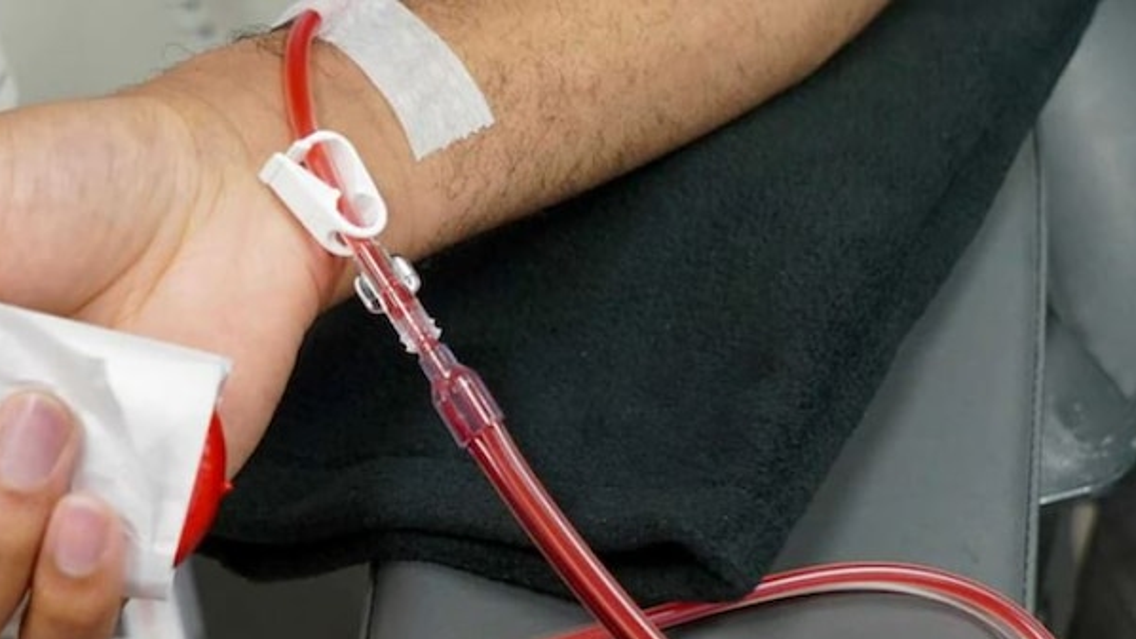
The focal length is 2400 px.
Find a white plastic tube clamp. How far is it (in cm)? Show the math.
Position in the image: (327, 196)
Endpoints: (284, 153), (375, 236)
Span in the image = sqrt((375 - 284)^2 + (236 - 153)^2) = 123 px
True span ≈ 3.1 cm
Distance from the camera = focal length * true span / span in the image = 2400 * 3.1 / 123 = 60.5 cm
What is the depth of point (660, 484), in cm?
59.0
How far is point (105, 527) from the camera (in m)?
0.519
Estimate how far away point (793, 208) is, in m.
0.639
